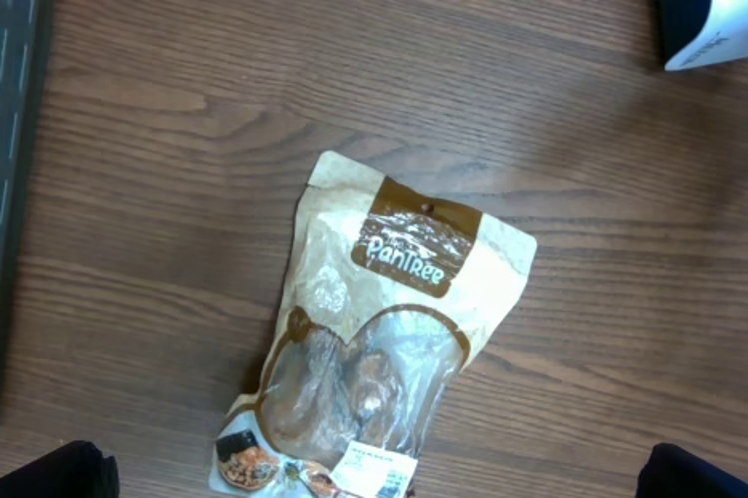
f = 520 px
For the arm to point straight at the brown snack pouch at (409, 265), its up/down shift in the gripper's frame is 0.060 m down.
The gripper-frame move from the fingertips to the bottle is 0.207 m right, 0.076 m up and 0.262 m forward.
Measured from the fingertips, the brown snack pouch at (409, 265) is 0.245 m away.
